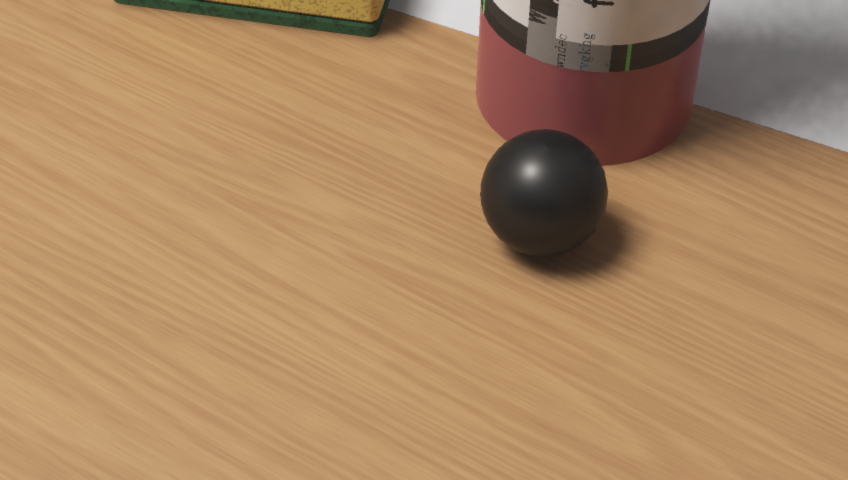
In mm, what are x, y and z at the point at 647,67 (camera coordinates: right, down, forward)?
(72, -55, 555)

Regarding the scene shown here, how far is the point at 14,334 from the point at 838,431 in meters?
0.245

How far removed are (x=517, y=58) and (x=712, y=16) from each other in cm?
11.3

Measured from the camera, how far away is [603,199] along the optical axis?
1.747 feet

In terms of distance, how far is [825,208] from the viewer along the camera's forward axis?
1.865 ft

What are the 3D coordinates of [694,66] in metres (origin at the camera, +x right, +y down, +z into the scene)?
(0.090, -0.058, 0.576)

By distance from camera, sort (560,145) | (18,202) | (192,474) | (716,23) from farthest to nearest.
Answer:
1. (716,23)
2. (18,202)
3. (560,145)
4. (192,474)

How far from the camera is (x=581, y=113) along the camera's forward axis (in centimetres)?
56.5

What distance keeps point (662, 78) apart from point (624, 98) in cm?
1.4

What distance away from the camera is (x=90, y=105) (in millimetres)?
598

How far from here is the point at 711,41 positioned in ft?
2.072

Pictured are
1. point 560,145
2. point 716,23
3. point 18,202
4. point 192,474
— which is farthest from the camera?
point 716,23

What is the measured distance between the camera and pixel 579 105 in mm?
563

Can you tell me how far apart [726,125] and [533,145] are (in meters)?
0.100

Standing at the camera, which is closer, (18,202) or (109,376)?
(109,376)

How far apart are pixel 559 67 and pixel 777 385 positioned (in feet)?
0.404

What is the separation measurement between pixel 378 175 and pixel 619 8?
0.325 ft

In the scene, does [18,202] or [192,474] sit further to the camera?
[18,202]

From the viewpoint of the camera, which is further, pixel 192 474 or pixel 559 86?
pixel 559 86

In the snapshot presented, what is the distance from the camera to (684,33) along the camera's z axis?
21.87 inches

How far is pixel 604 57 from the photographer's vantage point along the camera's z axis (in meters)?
0.549

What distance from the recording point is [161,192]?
1.861ft

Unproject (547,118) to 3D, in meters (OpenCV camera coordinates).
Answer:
(0.041, -0.040, 0.571)
